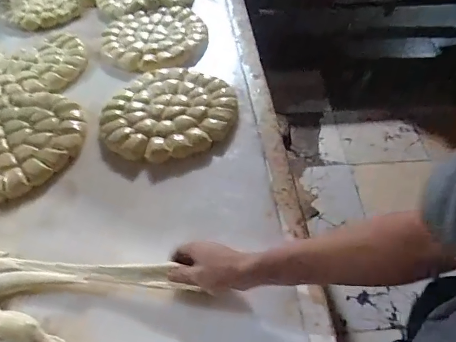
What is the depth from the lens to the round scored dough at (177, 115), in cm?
83.9
